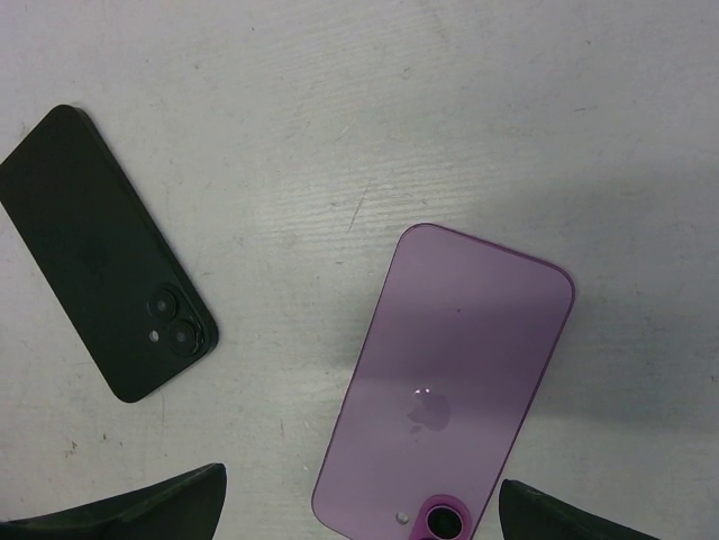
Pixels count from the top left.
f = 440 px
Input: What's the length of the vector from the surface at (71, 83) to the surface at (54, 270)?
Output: 8.8 cm.
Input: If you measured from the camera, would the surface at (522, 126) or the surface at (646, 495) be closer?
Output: The surface at (522, 126).
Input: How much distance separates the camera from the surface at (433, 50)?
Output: 15.5 cm.
